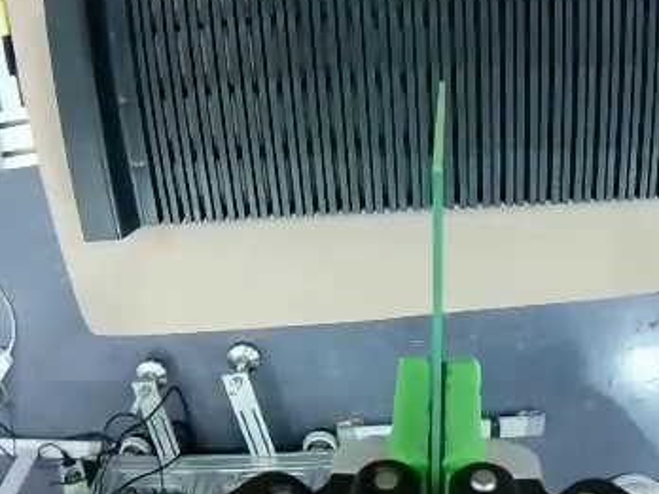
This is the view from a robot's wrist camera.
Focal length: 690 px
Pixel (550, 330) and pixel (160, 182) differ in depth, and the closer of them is pixel (160, 182).
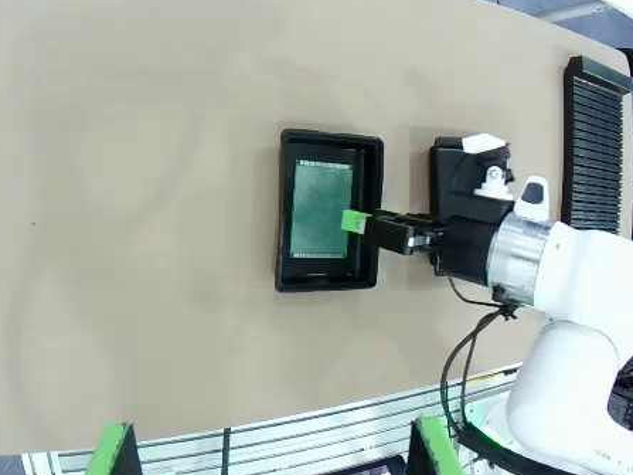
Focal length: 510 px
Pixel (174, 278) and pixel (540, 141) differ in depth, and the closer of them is pixel (174, 278).
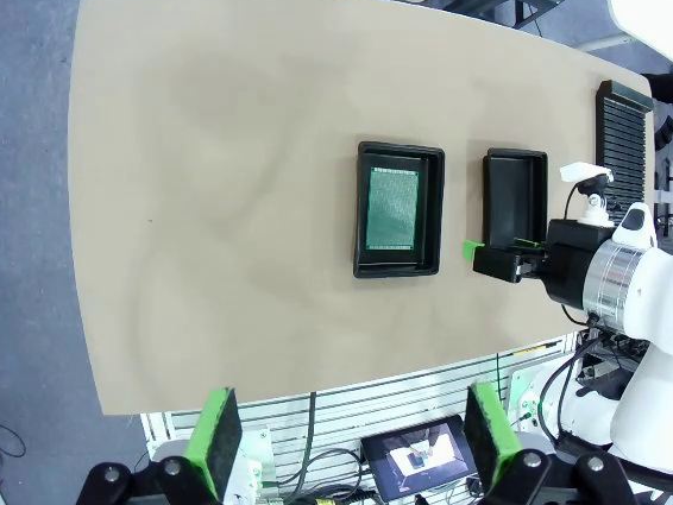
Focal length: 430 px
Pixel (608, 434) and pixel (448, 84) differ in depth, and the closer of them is pixel (448, 84).
